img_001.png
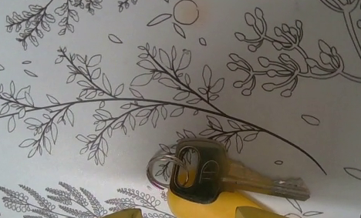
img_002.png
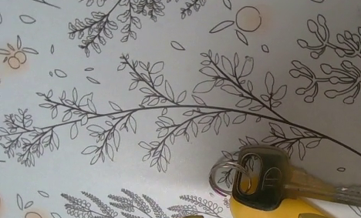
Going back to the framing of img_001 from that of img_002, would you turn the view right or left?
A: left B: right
B

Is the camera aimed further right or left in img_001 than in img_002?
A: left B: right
B

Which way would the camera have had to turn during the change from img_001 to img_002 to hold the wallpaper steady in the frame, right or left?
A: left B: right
B

